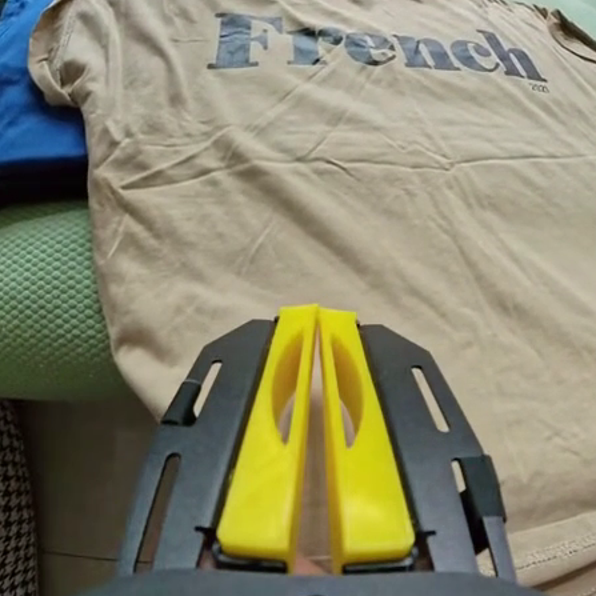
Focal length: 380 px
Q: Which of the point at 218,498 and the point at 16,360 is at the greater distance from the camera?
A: point at 16,360
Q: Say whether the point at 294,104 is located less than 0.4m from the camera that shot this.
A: yes
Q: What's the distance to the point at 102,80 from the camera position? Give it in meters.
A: 0.222
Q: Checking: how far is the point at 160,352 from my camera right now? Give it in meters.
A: 0.187
